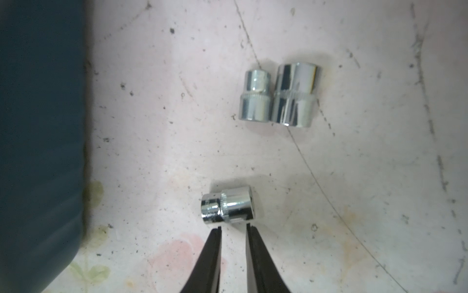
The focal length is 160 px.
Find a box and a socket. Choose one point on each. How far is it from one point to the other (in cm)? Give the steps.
Box: pixel (38, 127), depth ≈ 7.3 cm
Socket: pixel (227, 208), depth ≈ 9.5 cm
Offset across the image ≈ 9.4 cm
Depth offset = 9.5 − 7.3 = 2.2 cm
Distance = √(offset across the image² + depth offset²) = √(9.4² + 2.2²) = 9.7 cm
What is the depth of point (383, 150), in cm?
9.0
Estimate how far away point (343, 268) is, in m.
0.108
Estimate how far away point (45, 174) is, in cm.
8.0
